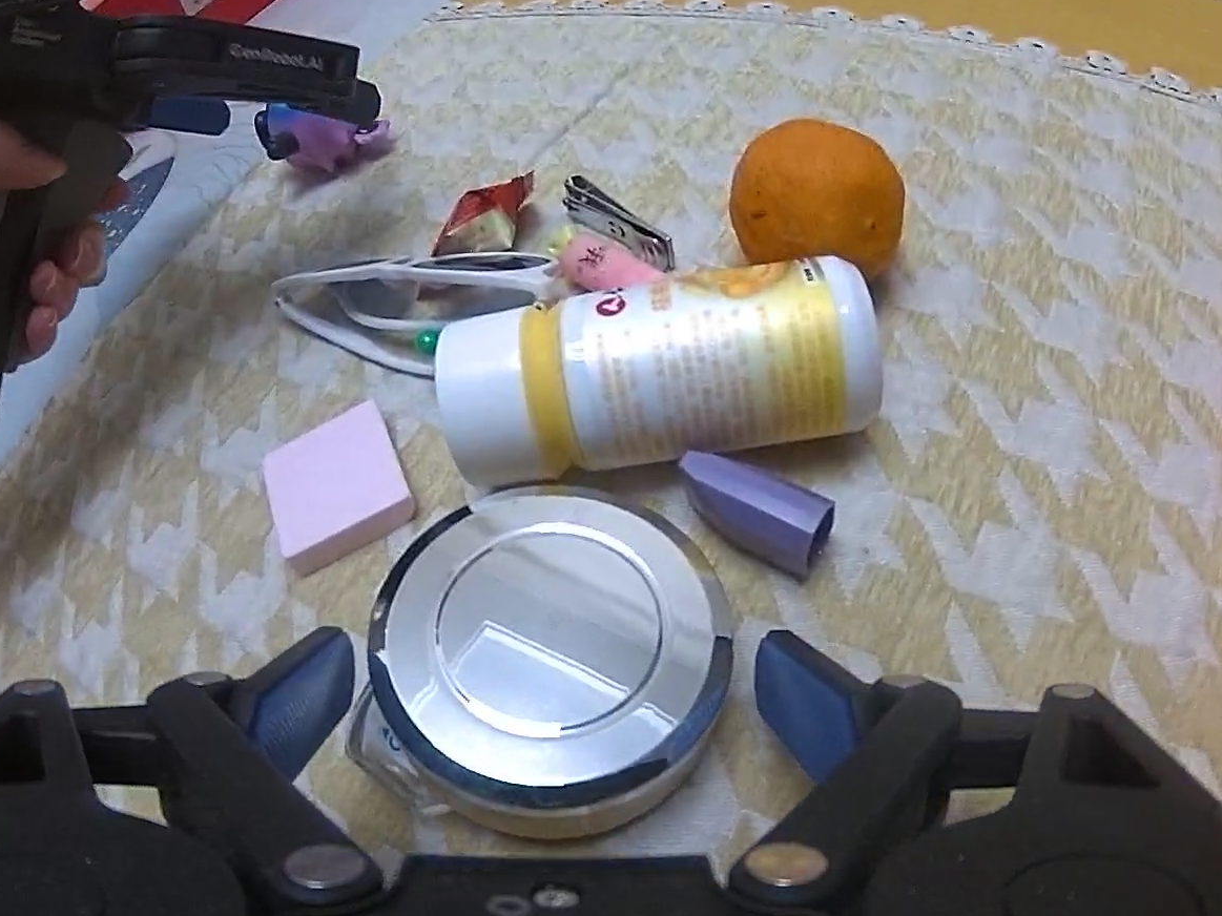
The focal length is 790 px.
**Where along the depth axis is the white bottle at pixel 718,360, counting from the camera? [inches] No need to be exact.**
7in

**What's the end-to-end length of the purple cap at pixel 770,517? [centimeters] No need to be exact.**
4cm

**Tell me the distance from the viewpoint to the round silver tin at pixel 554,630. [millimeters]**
155mm

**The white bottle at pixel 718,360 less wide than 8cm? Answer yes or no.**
yes

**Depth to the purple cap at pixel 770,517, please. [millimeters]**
172mm

